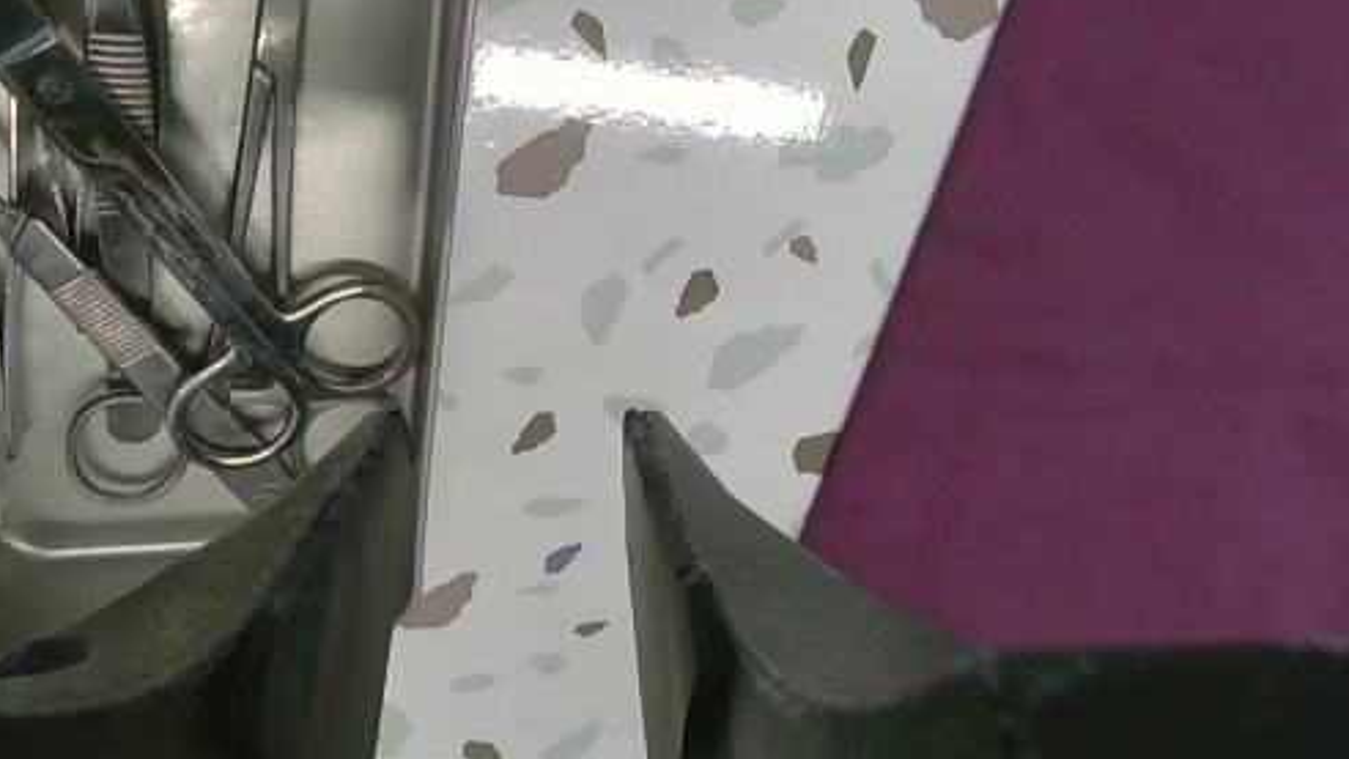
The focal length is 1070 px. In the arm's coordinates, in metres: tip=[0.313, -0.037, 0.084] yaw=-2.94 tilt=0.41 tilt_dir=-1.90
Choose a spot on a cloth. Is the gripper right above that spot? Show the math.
Cloth: pixel (1141, 420)
Going straight down, the gripper lands at: (451, 201)
Error right in the image ≈ 0.183 m
Error up in the image ≈ -0.083 m
Image right, in the arm's axes = (cos(yaw), sin(yaw)) = (cos(-2.94), sin(-2.94)) = (-0.980, -0.200)
Image up, in the arm's axes = (-sin(yaw), cos(yaw)) = (0.200, -0.980)
Move = error right * image right + error up * image up = 0.183 * (-0.980, -0.200) + (-0.083) * (0.200, -0.980) = (-0.196, 0.045) m
New position = tip + move = (0.313, -0.037) + (-0.196, 0.045) = (0.117, 0.008) m
Length of the move = sqrt((-0.196)^2 + 0.045^2) = 0.201 m
Lined up (within 0.02 m)? 0.201 >= 0.02, so no
